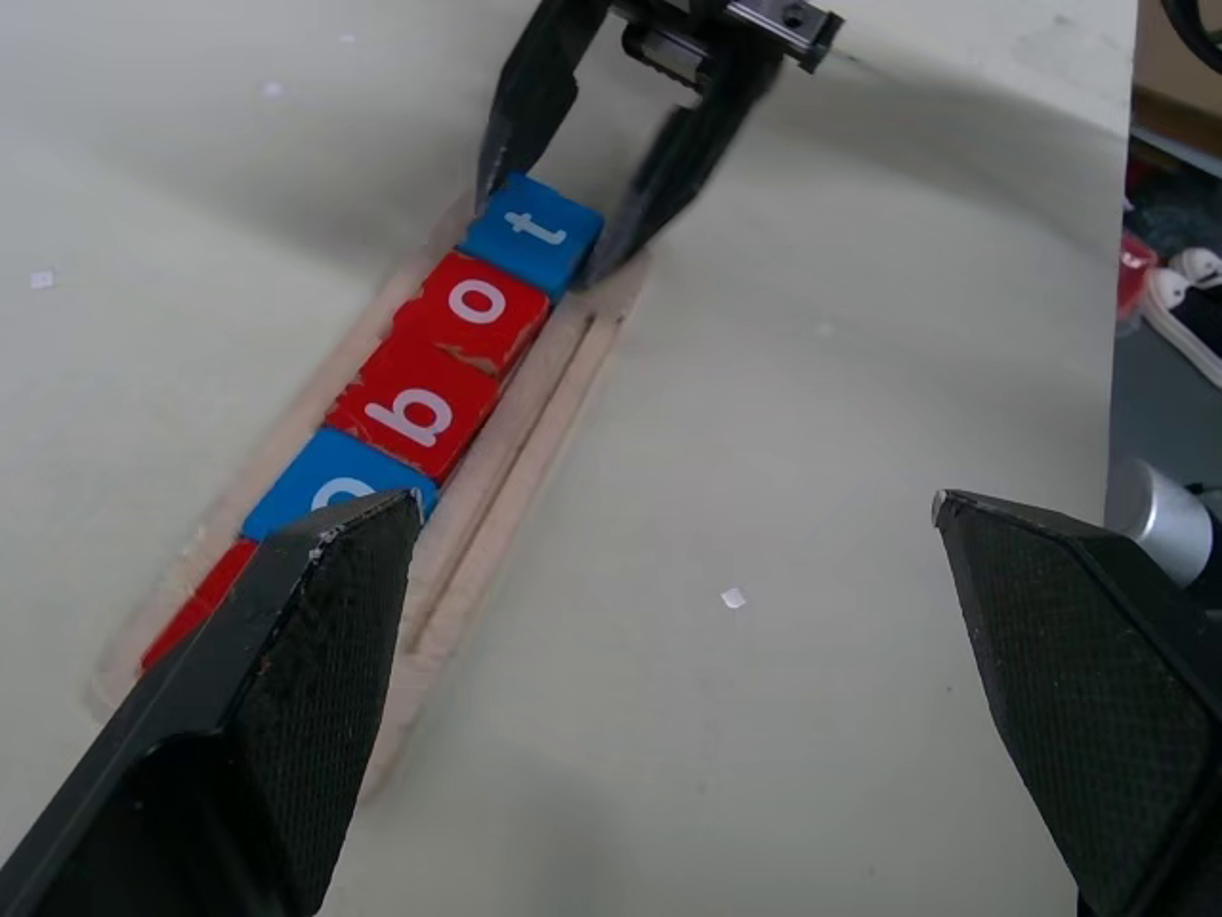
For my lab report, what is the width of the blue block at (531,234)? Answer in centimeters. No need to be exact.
3
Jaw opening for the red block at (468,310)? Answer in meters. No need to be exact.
0.03
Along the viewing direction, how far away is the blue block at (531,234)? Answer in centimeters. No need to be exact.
21
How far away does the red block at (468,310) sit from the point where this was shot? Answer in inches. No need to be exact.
8
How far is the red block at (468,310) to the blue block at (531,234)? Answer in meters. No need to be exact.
0.03
